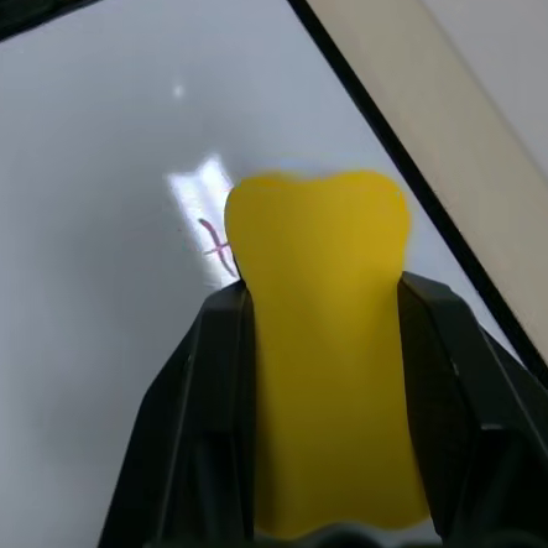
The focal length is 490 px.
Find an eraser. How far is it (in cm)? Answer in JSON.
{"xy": [325, 351], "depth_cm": 8.8}
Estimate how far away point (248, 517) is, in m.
0.068
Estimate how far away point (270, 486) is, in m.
0.082
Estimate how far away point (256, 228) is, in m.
0.094
